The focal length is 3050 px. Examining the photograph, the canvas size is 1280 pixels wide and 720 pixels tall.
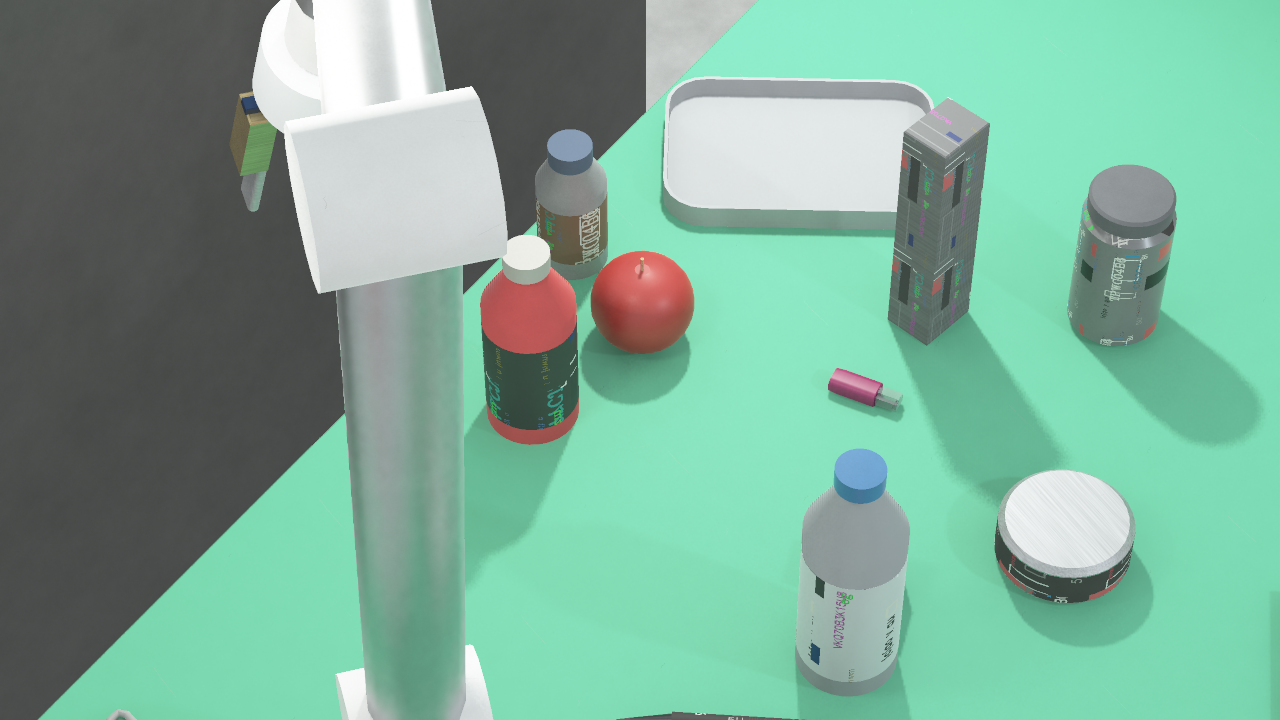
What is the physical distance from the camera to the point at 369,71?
4.206ft

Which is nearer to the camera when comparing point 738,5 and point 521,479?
point 521,479

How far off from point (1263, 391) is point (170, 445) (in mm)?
884

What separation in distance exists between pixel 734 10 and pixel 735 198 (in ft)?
4.65

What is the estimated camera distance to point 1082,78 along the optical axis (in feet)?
7.20

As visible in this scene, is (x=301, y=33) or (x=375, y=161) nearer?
(x=375, y=161)

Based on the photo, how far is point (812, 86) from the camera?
2.17 meters

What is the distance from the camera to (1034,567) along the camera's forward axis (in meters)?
1.86

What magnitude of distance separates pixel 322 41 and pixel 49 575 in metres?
1.08

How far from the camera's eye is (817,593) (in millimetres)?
1778

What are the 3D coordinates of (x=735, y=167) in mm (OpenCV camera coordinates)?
(67, -135, 2133)

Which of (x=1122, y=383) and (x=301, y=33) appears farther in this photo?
(x=1122, y=383)

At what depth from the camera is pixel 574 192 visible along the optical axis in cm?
200.9

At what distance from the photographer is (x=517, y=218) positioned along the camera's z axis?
2.75 m

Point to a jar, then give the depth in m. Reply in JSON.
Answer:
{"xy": [1122, 255], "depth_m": 1.953}

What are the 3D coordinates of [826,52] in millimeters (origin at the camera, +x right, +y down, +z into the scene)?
(135, -223, 2214)

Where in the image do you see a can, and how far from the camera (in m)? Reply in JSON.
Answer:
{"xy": [1064, 536], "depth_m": 1.877}

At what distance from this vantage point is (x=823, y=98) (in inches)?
85.76
